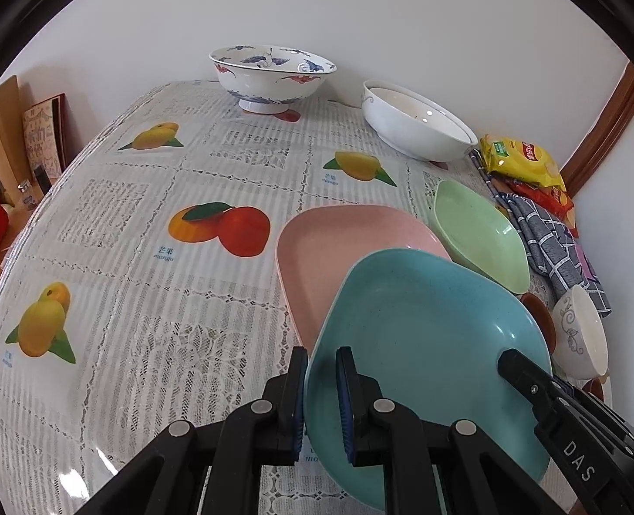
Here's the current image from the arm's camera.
How far off is pixel (233, 383) from whoever took this picture? Roughly is fine.
=> Around 14 cm.
How far does the camera sit from pixel (385, 262)? Roughly is fine.
=> Around 16 cm.
Please estimate how far pixel (433, 216) lies from pixel (338, 232). Roughly is fine.
=> Around 9 cm.
Check whether the distance from the camera to pixel (338, 232) exceeds 10 cm. Return a boolean.
=> True
Tell me how far into the scene pixel (433, 216) sits, measured from the camera. Roughly is fine.
=> Around 23 cm.
If I'm looking through this camera, how far away is pixel (199, 217)? Roughly is fine.
=> Around 21 cm.
